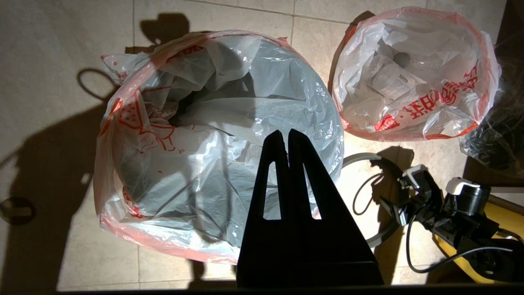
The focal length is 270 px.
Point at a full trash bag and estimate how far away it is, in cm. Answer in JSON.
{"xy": [409, 82], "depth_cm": 42.6}
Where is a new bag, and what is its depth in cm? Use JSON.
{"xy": [229, 123], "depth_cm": 33.4}
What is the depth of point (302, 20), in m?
0.56
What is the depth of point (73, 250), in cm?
57.4
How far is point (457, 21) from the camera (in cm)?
37.9
